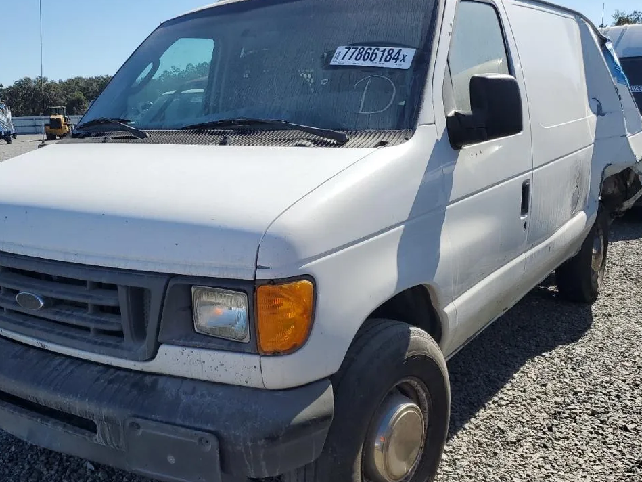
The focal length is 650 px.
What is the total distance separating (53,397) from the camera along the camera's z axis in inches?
84.5

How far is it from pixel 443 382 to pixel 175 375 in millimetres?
1173

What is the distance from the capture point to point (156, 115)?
3246 mm

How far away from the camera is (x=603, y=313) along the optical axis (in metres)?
5.25

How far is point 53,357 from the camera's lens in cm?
230

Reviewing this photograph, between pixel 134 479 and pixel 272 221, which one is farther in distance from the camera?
pixel 134 479

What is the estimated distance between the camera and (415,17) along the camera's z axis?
2914 mm

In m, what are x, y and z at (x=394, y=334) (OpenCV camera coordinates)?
(0.27, 0.34, 2.37)

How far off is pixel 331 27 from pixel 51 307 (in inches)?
69.0

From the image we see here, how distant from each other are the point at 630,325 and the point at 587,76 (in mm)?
1871

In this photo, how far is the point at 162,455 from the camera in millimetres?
1975

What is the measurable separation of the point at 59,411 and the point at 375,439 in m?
1.16

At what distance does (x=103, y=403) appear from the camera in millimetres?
2054

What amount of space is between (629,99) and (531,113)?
8.82 ft

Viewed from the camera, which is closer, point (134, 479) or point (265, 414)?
point (265, 414)

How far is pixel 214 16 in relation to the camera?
354 centimetres

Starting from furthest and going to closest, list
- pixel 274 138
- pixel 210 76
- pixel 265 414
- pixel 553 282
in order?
pixel 553 282 → pixel 210 76 → pixel 274 138 → pixel 265 414

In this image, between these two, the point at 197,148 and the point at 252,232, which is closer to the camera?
the point at 252,232

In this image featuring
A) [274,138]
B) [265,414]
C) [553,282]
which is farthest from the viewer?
[553,282]

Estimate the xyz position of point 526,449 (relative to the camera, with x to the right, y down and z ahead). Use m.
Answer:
(1.02, 1.04, 3.23)

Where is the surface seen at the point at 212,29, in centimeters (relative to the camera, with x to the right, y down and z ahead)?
(-58, -113, 347)

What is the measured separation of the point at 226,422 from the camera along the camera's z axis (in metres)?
1.92

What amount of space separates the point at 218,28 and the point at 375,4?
908 mm
